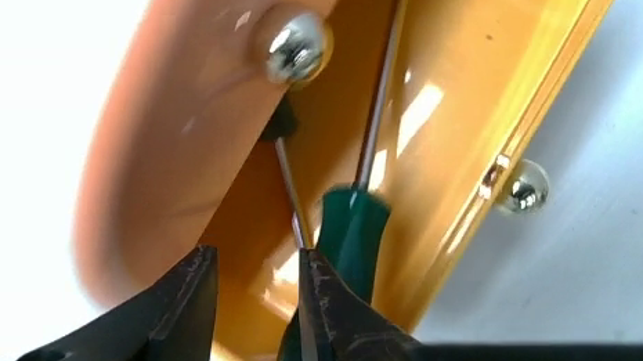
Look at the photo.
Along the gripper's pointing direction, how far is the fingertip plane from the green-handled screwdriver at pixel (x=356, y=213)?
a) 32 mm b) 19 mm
a
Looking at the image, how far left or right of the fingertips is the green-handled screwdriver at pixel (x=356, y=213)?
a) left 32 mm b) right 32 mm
b
